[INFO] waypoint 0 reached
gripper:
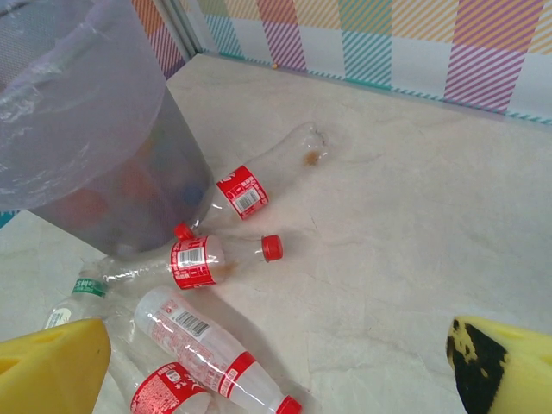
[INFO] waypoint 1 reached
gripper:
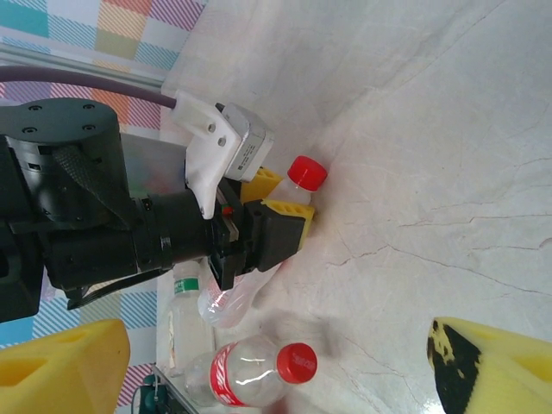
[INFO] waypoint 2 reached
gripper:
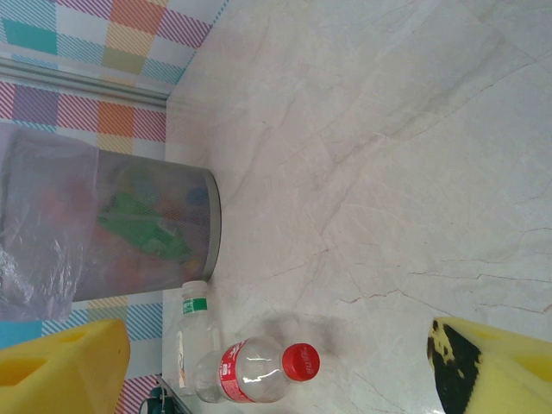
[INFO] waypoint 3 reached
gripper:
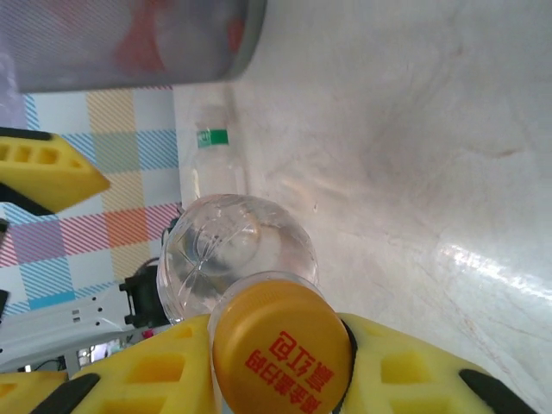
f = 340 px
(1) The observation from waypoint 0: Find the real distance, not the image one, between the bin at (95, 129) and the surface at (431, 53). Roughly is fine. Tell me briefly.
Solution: Roughly 454 mm.
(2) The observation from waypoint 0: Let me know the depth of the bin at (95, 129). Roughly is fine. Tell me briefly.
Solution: Looks like 305 mm.
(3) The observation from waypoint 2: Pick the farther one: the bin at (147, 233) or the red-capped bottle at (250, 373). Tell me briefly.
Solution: Looks like the bin.
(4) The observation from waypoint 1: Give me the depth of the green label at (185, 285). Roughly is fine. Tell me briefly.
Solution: Depth: 507 mm.
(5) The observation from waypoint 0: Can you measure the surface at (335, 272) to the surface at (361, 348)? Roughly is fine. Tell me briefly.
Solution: I get 88 mm.
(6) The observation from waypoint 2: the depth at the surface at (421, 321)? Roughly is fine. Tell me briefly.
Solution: Depth: 230 mm.
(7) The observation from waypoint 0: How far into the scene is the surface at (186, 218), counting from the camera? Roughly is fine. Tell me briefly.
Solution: 475 mm, roughly.
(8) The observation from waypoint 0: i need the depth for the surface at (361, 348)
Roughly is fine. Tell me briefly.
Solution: Somewhere near 346 mm.
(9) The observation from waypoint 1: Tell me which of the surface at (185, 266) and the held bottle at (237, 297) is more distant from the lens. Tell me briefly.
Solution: The surface at (185, 266) is farther.
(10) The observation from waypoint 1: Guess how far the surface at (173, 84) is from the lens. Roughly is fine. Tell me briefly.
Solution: 780 mm or so.
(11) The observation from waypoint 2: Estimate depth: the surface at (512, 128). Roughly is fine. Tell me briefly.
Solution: About 188 mm.
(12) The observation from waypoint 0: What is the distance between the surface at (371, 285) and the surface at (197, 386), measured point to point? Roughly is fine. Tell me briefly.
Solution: Roughly 211 mm.
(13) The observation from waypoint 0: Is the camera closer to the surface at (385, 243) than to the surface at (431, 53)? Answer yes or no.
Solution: yes
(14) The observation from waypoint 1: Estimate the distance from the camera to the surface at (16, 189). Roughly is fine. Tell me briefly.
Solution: Its depth is about 174 mm.
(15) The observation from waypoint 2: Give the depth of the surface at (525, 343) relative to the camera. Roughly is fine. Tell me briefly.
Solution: About 73 mm.
